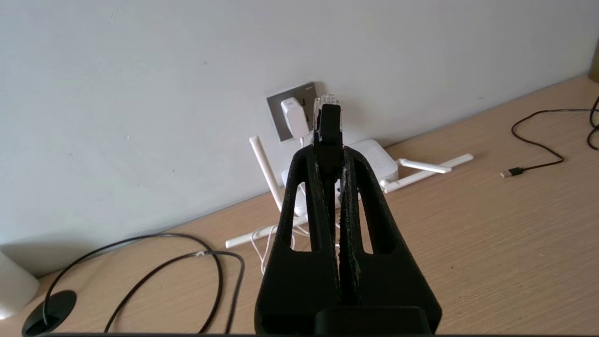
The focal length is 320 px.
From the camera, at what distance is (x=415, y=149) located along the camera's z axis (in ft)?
2.079

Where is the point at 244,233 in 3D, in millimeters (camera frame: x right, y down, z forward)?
(-98, 116, 564)

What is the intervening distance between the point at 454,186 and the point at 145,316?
1.756 ft

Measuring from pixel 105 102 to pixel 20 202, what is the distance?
9.41 inches

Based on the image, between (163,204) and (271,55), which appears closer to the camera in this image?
(271,55)

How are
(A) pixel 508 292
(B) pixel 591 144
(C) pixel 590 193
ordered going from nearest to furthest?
(A) pixel 508 292 < (C) pixel 590 193 < (B) pixel 591 144

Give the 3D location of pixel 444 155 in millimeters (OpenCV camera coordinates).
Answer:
(273, -25, 596)

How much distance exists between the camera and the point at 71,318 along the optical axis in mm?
510

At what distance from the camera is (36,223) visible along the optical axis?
553 mm

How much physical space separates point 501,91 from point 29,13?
0.810 m

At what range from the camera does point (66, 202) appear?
0.546m

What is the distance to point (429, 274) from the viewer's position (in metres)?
0.418

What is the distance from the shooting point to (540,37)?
61.1cm

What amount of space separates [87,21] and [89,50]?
38 millimetres

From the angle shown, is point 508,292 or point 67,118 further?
point 67,118

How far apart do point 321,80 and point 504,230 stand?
1.192 feet

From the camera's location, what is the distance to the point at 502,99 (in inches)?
26.62

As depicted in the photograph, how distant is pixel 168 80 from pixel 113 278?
0.360 m

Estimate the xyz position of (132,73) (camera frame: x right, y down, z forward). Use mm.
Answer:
(-245, -139, 463)

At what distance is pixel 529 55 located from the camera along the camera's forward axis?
629 millimetres

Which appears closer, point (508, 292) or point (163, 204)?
point (508, 292)

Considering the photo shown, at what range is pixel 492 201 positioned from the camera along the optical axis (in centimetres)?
48.5

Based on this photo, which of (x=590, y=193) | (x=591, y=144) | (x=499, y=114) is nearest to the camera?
(x=590, y=193)
